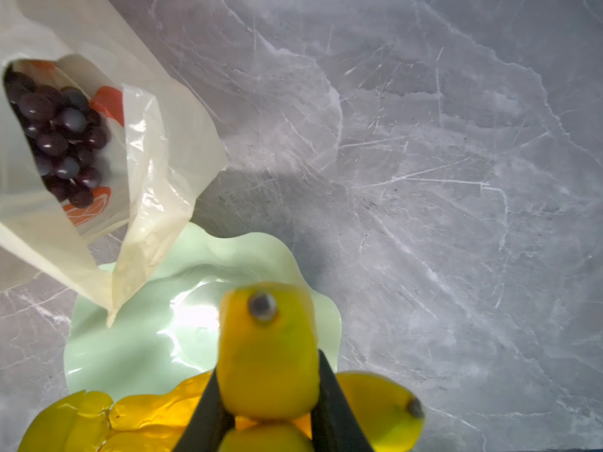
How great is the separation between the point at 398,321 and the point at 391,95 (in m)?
0.22

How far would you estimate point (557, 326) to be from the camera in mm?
312

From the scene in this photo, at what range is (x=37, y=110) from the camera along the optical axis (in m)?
0.16

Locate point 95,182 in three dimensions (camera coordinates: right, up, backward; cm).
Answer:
(-18.5, 3.7, -21.0)

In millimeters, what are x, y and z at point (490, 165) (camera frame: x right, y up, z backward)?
(187, 57, -271)

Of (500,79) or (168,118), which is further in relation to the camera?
(500,79)

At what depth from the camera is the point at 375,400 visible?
3.90 inches

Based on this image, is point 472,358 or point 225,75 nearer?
point 225,75

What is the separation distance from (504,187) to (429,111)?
10.8 centimetres

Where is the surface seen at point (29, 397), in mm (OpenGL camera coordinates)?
(-296, -176, -253)

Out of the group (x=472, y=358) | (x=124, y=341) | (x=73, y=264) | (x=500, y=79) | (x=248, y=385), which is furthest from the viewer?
(x=472, y=358)

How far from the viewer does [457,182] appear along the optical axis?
0.27m

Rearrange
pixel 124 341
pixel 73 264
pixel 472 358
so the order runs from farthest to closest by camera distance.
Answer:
pixel 472 358
pixel 124 341
pixel 73 264

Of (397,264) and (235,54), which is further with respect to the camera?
(397,264)

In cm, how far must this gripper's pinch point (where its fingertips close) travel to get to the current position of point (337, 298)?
18.8

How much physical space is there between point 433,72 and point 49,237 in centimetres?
31.6

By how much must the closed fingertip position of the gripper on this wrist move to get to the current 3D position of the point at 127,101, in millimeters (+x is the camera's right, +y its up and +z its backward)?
(-77, 107, -23)

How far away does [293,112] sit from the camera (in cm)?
23.9

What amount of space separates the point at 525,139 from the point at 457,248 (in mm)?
119

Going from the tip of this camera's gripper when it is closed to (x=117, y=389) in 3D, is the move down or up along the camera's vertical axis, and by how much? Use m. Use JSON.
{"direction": "down", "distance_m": 0.087}

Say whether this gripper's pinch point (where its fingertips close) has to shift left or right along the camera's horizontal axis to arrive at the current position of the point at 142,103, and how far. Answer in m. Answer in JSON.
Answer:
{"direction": "left", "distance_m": 0.071}

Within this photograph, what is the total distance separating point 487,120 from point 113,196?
0.37 meters

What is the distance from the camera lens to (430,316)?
0.29m

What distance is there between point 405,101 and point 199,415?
0.27 meters

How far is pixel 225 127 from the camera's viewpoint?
23.3 centimetres

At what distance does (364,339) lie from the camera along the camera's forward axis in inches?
11.28

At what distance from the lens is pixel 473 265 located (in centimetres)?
28.7
